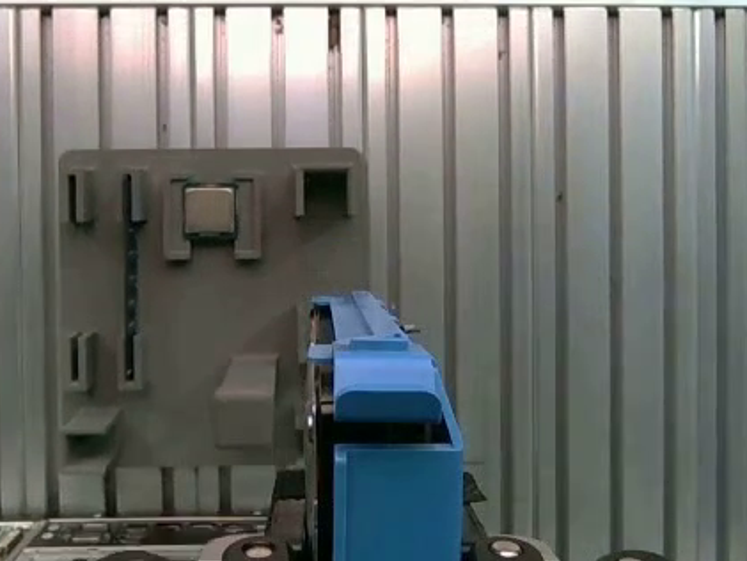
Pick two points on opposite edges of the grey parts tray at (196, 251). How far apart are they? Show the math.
Physical span ≈ 21.5 cm
Edge pixels: (212, 151), (212, 464)
Apparent span = 464 - 151 = 313 px
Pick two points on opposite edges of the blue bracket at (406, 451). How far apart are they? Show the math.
Physical span ≈ 2.1 cm
Edge pixels: (333, 458), (462, 446)
Apparent span = √((462 - 333)² + (458 - 446)²) = 130 px
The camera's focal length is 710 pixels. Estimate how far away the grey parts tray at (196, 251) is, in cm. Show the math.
Depth = focal length · physical span / apparent span = 710 · 21.5 / 313 = 48.8 cm
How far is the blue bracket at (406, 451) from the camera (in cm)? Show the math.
Depth = focal length · physical span / apparent span = 710 · 2.1 / 130 = 11.5 cm
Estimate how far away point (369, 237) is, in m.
0.496
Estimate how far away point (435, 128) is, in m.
0.497
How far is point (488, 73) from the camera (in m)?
0.499
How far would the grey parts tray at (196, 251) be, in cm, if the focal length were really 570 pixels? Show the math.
Depth = focal length · physical span / apparent span = 570 · 21.5 / 313 = 39.2 cm
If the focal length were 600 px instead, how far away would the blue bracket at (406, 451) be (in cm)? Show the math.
Depth = focal length · physical span / apparent span = 600 · 2.1 / 130 = 9.7 cm
